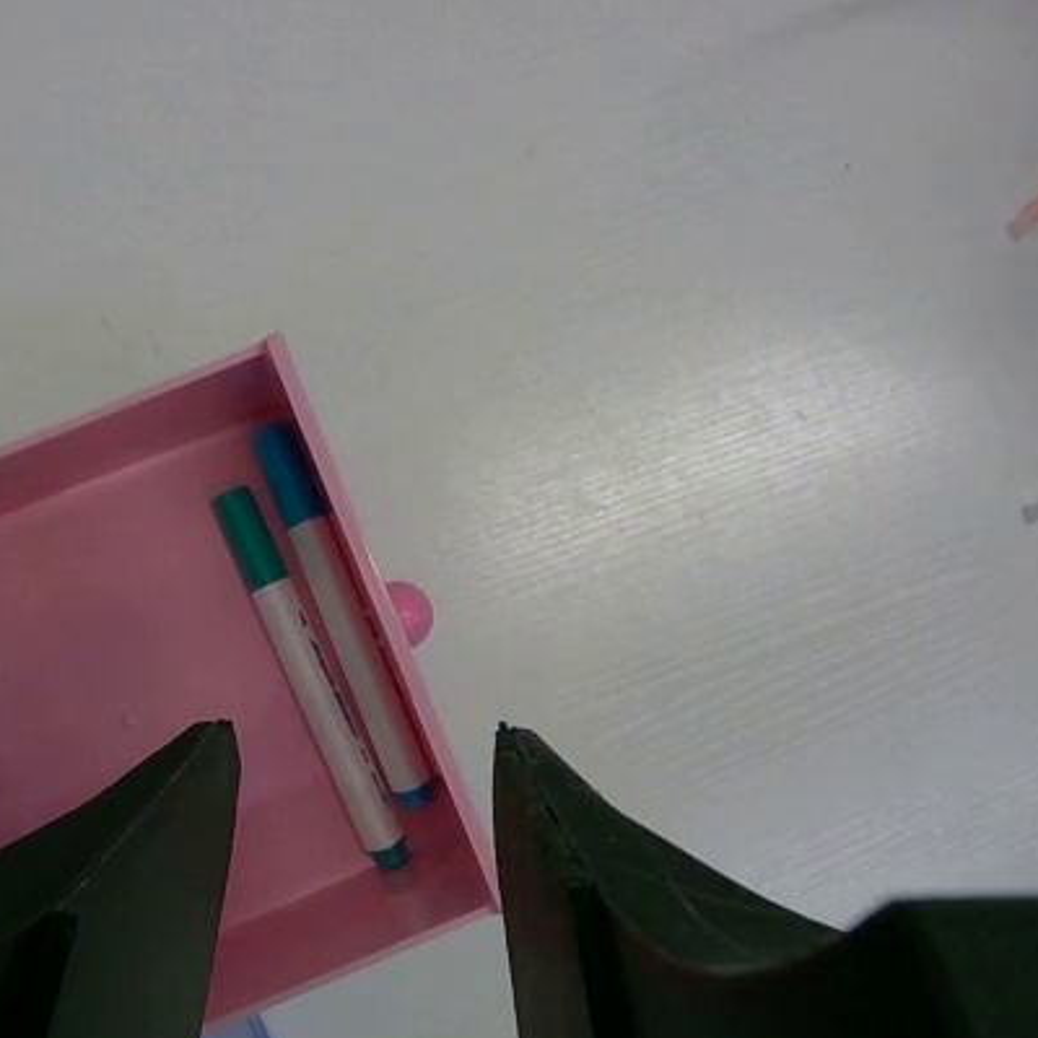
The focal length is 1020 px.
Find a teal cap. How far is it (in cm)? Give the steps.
Pixel: (245, 528)
Endpoints: (229, 490), (269, 583)
Apparent span = √((269 − 229)² + (583 − 490)²) = 101 px
True span ≈ 3.0 cm
Depth = focal length × true span ÷ apparent span = 1020 × 3.0 ÷ 101 = 30.3 cm
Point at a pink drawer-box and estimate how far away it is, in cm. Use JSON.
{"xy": [60, 569], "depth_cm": 30.4}
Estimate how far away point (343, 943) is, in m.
0.263
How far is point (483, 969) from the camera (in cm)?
39.8
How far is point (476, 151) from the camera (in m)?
0.388
